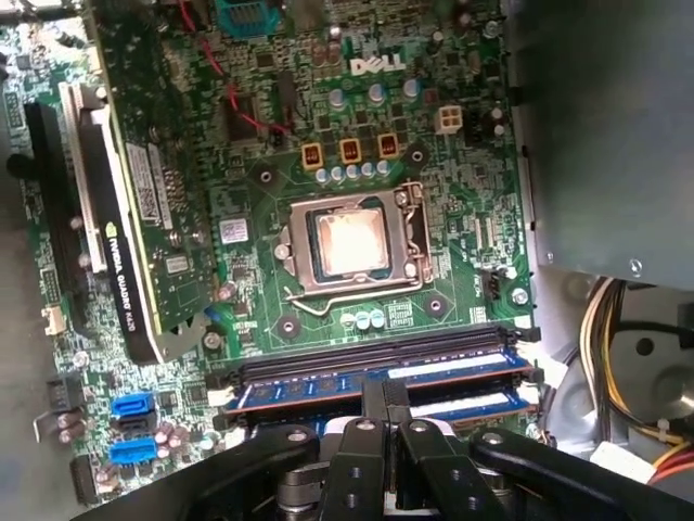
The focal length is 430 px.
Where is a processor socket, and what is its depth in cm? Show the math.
Location: (358, 246)
Edge pixels: (283, 263), (427, 238)
Size in the image = √((427 − 283)² + (263 − 238)²) = 146 px
Actual size ≈ 7.3 cm
Depth = focal length × actual size / size in the image = 430 × 7.3 / 146 = 21.5 cm
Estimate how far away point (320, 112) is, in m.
0.209
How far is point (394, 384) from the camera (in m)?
0.167
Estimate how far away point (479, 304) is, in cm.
21.9
